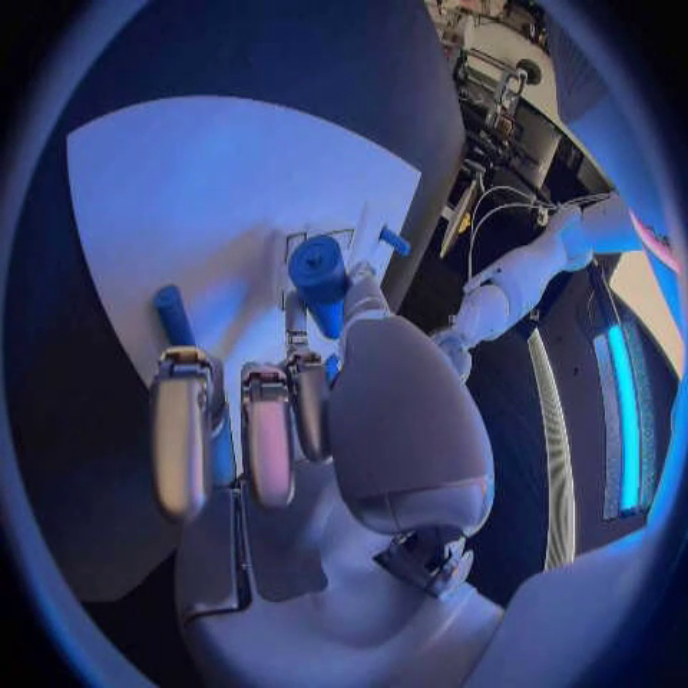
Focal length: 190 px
The camera sees the blue peg at column 171, row 311 at a depth of 3.0 inches.
Comparing point column 457, row 330 with point column 227, row 306, the object at greater depth is point column 457, row 330.
Between point column 498, row 424 and point column 433, row 204, the one lying at greater depth is point column 498, row 424.
The range from the camera to point column 218, row 308 is 4.6 inches.
Between point column 228, row 280 and point column 327, row 182, the one closer to the camera is point column 228, row 280.
Measured point to point, point column 327, row 182 and point column 227, row 306 are 4.3 inches apart.
